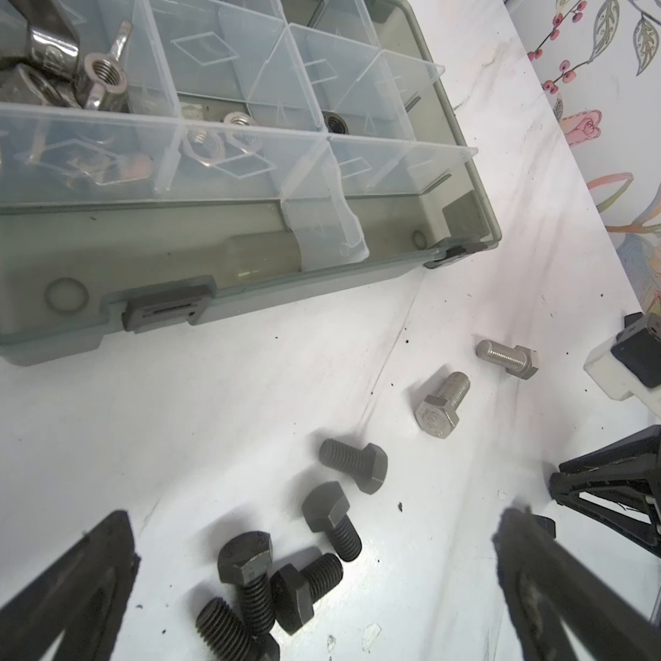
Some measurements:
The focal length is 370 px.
Pushing the black nut seen at <243, 563> in a straight line until it touches the silver nut seen at <434, 414>: which way does the black nut seen at <243, 563> travel in the camera's view, right or left?
Right
When the black nut seen at <243, 563> is spotted after the silver nut seen at <434, 414> during a straight side-to-side glance across the photo, toward which side, left or right, is the glance moving?
Left
For which would a laser rangefinder at the camera measure a longer light flight time: the silver nut seen at <434, 414> or the black nut seen at <243, 563>?
The silver nut
